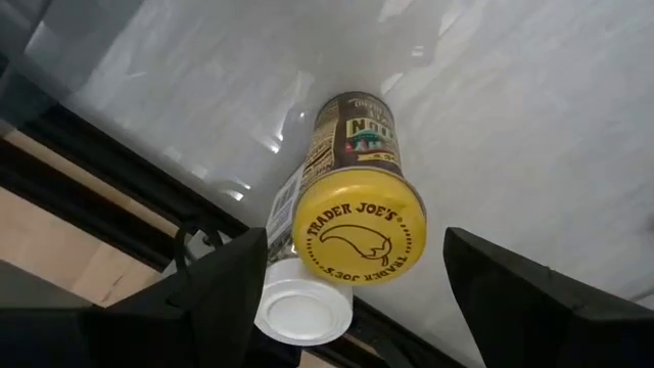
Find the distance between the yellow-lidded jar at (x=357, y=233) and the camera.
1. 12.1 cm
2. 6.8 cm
1. 12.1 cm
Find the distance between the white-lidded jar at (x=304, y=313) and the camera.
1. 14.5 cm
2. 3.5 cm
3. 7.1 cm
1. 14.5 cm
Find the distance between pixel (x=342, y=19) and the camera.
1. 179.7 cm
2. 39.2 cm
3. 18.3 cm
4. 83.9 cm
3. 18.3 cm
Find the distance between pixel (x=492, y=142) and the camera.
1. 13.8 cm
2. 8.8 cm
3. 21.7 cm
3. 21.7 cm
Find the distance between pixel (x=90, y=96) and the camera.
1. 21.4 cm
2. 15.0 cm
1. 21.4 cm
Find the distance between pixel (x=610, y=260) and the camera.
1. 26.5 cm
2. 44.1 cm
1. 26.5 cm
